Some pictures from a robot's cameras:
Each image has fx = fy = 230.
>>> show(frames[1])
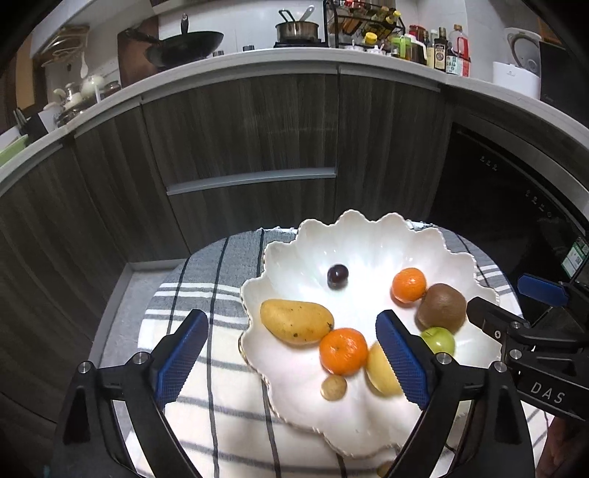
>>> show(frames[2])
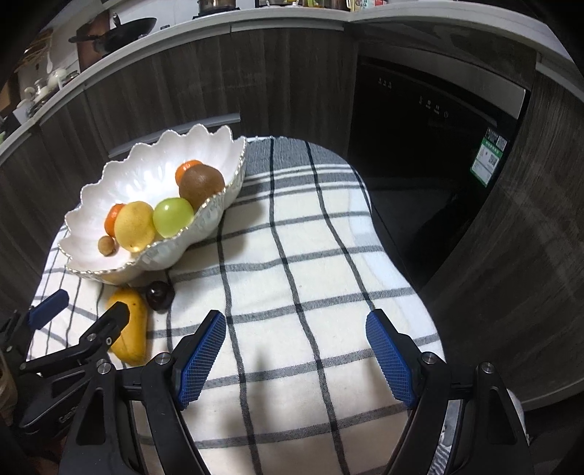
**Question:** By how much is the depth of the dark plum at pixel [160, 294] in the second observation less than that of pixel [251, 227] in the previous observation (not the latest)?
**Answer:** 0.642 meters

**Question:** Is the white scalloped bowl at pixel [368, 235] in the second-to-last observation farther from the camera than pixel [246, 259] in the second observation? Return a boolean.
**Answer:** true

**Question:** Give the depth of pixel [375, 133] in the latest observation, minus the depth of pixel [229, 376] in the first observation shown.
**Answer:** 0.359 meters

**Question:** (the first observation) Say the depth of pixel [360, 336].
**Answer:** approx. 0.194 meters

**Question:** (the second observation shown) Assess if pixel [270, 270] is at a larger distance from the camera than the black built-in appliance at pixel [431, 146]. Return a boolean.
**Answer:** false

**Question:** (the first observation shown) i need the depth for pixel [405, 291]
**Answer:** approx. 0.238 meters

